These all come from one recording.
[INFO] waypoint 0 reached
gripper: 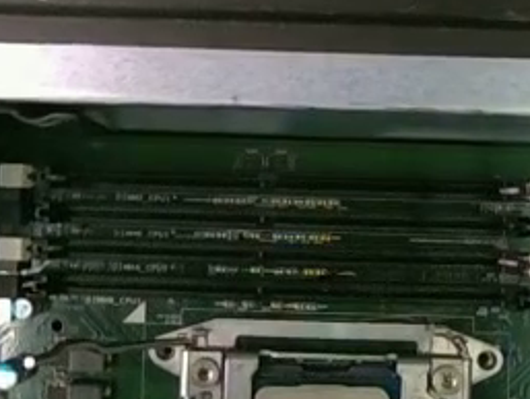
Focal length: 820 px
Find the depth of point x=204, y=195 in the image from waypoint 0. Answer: About 24.1 centimetres.
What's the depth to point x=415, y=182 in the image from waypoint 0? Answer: About 23.8 centimetres.
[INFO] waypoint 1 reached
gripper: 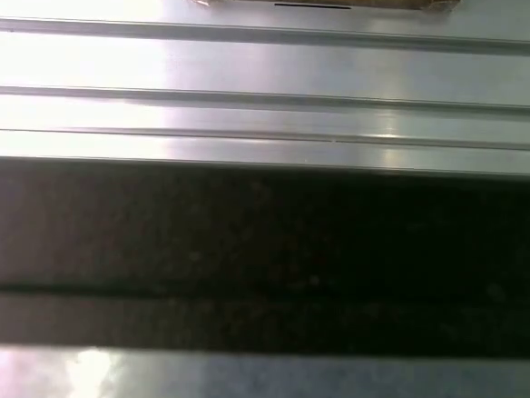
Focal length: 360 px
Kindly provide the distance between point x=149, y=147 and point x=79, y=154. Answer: About 3.9 centimetres.
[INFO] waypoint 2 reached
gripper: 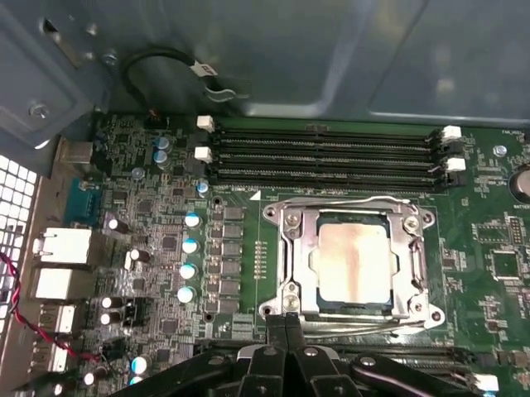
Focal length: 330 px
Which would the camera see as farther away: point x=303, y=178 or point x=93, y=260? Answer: Point x=303, y=178.
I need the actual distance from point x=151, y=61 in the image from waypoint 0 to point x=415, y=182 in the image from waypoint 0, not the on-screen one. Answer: About 15.6 centimetres.
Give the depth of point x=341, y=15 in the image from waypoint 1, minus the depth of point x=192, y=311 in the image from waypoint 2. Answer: 2.9 centimetres.
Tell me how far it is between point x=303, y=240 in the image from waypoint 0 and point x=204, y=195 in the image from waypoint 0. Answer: About 3.2 centimetres.
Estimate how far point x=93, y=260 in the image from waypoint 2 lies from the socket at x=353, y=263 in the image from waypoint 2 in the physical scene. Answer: About 13.8 centimetres.
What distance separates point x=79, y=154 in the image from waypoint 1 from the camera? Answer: About 20.0 centimetres.
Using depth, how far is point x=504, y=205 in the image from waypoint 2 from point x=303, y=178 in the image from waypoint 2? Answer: About 12.5 centimetres.
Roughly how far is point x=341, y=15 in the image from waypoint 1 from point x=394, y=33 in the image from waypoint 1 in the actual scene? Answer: About 3.2 centimetres.
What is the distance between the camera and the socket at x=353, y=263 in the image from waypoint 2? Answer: About 18.1 centimetres.
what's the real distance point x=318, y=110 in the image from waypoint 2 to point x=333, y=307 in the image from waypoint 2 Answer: About 11.9 centimetres.
